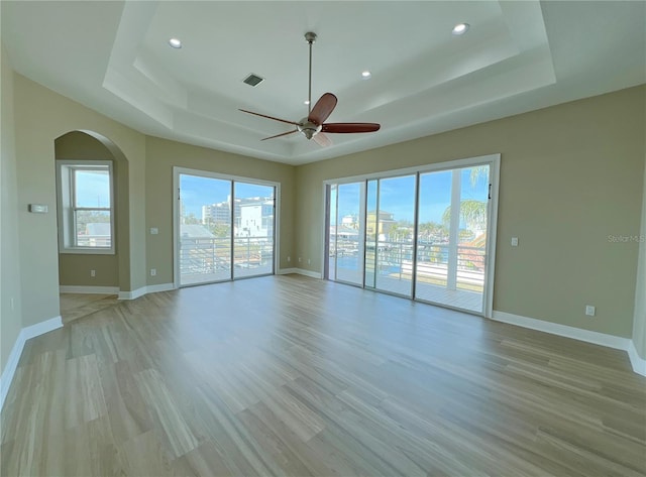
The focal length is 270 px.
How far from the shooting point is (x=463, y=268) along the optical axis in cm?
550

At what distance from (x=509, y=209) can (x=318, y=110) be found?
3014 millimetres

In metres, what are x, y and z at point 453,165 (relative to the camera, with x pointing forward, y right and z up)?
(4.29, 2.10, 1.17)

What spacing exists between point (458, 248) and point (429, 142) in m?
2.28

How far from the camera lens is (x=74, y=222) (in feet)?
16.4

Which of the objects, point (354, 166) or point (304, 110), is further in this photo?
point (354, 166)

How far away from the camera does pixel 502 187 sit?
381cm

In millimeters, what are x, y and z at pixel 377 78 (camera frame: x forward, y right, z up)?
(3861, 782, 2325)

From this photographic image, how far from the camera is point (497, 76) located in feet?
10.6

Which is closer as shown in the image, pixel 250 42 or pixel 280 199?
pixel 250 42

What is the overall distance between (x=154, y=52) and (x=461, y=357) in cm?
497

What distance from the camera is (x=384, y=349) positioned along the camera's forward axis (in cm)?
289

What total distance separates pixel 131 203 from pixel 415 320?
4.98m

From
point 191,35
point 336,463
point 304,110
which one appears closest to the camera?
point 336,463

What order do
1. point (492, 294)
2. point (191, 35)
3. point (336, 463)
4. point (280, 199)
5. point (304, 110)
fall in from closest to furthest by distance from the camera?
point (336, 463), point (191, 35), point (492, 294), point (304, 110), point (280, 199)

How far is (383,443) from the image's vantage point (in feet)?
5.44

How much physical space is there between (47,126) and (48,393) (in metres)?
2.94

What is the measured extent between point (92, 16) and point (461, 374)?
4.26 meters

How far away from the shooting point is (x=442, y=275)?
5.58m

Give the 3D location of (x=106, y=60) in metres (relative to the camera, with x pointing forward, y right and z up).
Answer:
(2.61, -2.12, 1.75)

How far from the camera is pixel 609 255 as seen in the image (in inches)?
121

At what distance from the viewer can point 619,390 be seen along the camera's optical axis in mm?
2242

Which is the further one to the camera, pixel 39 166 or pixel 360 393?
pixel 39 166
